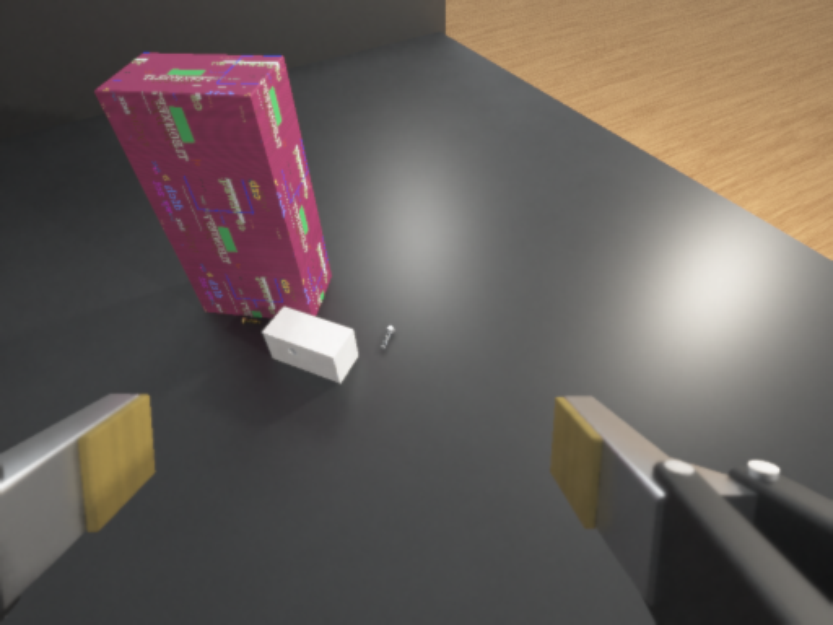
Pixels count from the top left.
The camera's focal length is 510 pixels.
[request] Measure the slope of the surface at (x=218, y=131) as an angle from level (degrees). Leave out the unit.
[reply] 90
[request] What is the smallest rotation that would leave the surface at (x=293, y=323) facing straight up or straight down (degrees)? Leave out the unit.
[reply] 0
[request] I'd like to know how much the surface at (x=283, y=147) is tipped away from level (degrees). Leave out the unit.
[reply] 90
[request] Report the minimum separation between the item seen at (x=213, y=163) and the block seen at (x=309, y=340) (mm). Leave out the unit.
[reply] 14
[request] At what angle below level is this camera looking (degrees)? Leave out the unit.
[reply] 47
